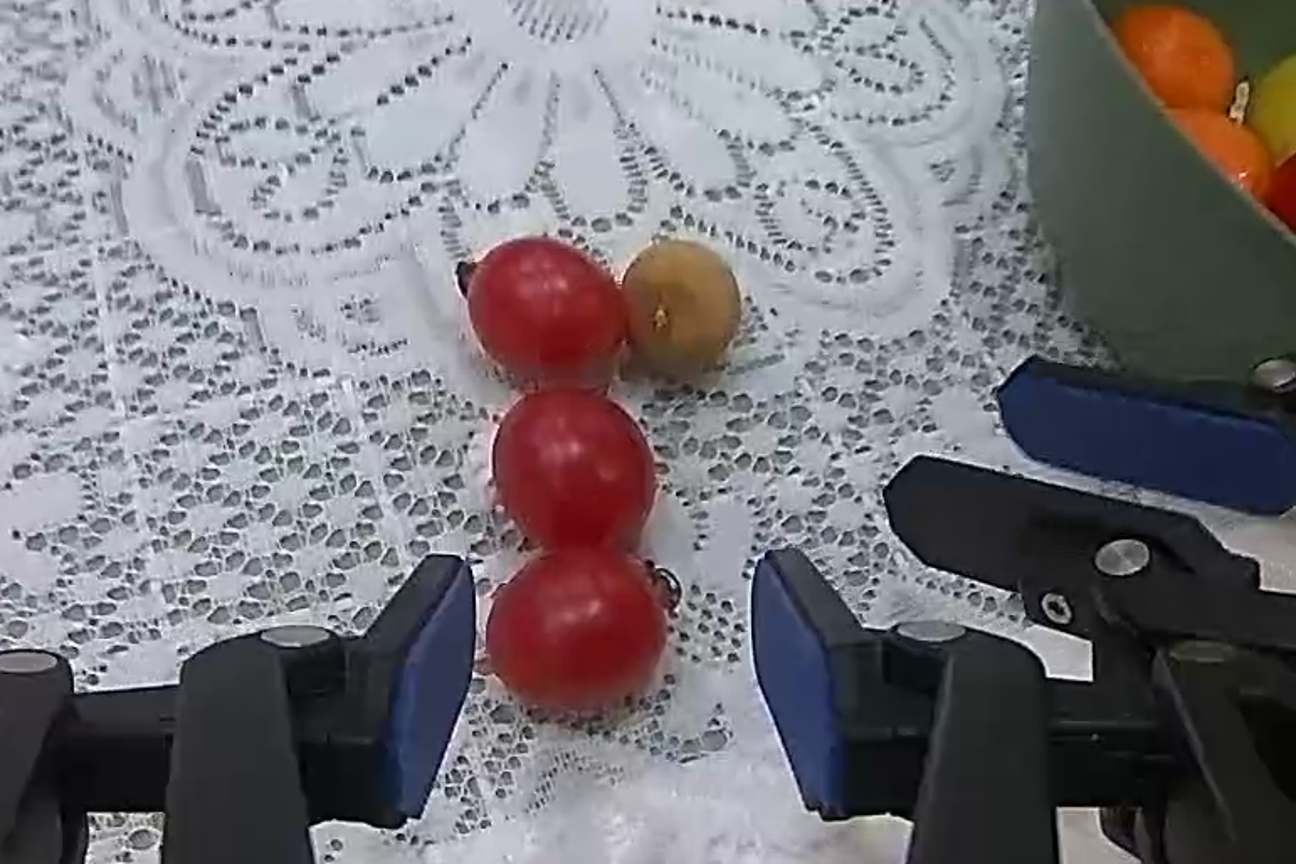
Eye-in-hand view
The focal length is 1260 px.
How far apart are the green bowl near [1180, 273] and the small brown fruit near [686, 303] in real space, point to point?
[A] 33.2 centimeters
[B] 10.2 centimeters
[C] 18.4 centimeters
[B] 10.2 centimeters

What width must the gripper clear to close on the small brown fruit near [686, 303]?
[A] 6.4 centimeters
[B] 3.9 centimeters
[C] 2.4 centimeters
[C] 2.4 centimeters

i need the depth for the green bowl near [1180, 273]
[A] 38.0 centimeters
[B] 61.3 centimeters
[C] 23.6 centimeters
[C] 23.6 centimeters

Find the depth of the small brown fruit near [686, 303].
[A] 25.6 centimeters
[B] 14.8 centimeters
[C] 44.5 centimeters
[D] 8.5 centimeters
[A] 25.6 centimeters

